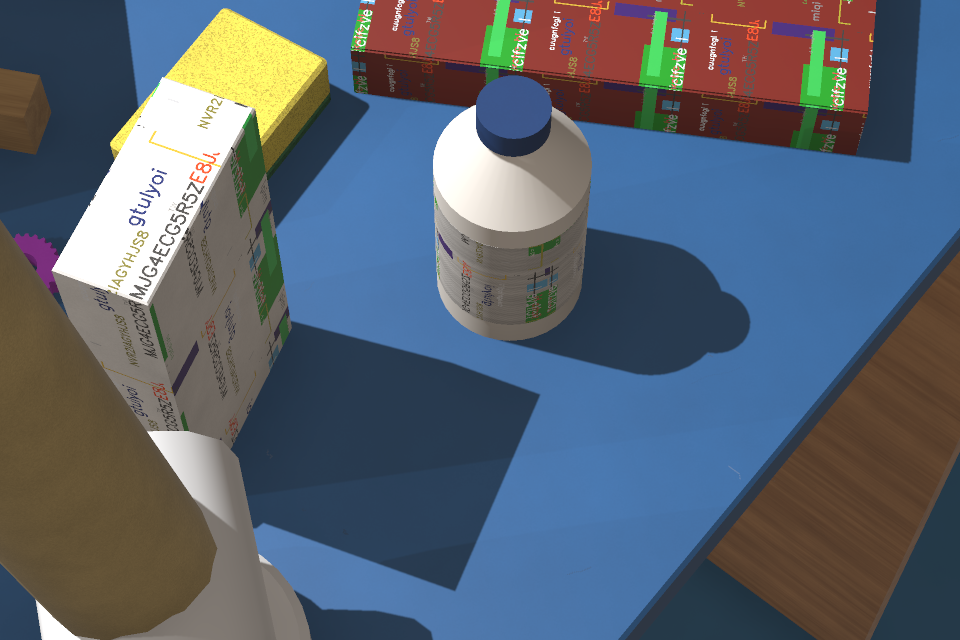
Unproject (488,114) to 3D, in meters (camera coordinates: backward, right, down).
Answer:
(-0.831, 0.003, -0.081)

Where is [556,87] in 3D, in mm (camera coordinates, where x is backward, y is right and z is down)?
(-970, 35, -107)

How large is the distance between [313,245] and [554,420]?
139 mm

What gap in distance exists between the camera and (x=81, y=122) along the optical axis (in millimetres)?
991

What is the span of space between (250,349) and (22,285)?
1.087 ft

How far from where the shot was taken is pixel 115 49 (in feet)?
3.32

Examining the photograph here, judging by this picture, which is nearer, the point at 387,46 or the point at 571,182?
the point at 571,182

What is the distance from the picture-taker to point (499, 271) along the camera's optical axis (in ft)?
2.90

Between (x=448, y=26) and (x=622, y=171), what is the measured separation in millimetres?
104

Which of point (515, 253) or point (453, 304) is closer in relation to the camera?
point (515, 253)

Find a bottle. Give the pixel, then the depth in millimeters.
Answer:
(511,212), 850 millimeters

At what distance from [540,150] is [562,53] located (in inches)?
5.38

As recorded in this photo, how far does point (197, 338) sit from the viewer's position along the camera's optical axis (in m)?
0.81

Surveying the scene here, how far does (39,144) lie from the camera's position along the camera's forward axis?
985 mm

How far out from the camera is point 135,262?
75.4 cm

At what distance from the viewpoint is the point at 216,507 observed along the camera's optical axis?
0.76 meters

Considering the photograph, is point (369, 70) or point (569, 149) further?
point (369, 70)

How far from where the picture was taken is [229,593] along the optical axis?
739 mm
